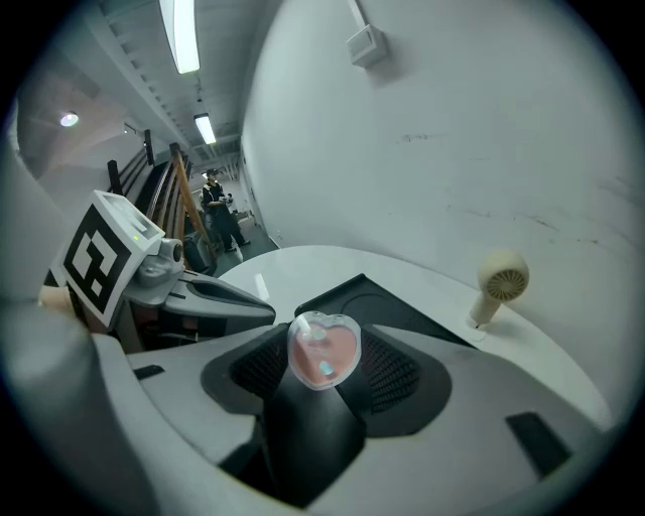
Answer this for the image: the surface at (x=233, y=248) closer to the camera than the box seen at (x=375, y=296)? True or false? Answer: false
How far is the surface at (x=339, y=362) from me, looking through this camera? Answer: 103 millimetres
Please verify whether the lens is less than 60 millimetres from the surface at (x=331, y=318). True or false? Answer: false
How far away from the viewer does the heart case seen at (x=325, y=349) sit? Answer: 106 millimetres
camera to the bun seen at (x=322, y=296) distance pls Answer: I don't see the bun anywhere in the frame.
